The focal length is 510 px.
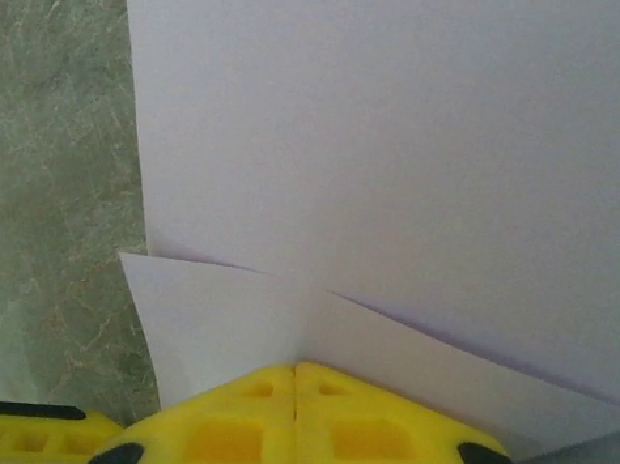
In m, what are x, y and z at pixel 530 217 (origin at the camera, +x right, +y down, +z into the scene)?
(0.027, -0.002, 0.064)

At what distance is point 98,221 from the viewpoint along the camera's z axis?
0.13 m

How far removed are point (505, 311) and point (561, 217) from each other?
0.01 metres

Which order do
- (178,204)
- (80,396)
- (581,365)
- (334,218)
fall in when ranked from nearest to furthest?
(581,365) → (334,218) → (178,204) → (80,396)

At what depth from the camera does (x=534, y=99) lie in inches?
2.38

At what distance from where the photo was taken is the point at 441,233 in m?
0.07

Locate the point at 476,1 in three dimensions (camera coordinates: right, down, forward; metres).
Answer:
(0.021, -0.029, 0.062)

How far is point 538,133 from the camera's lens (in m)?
0.06

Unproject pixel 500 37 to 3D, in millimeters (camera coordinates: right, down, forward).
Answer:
(23, -24, 61)

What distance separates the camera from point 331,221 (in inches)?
3.32

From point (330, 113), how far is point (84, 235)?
9.2 centimetres

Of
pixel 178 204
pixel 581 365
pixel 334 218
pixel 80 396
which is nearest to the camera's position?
pixel 581 365

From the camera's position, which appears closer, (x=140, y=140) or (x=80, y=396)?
(x=140, y=140)

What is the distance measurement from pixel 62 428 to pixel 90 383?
2.3 cm

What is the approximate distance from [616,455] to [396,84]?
5.4 cm

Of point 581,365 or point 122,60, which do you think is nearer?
point 581,365

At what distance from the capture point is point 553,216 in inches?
2.44

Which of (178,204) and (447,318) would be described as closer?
(447,318)

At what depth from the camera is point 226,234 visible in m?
0.10

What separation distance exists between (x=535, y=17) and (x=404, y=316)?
4.5 centimetres

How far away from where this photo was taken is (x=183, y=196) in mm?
107

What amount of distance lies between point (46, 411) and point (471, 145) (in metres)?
0.13

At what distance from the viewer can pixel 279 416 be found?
72 millimetres
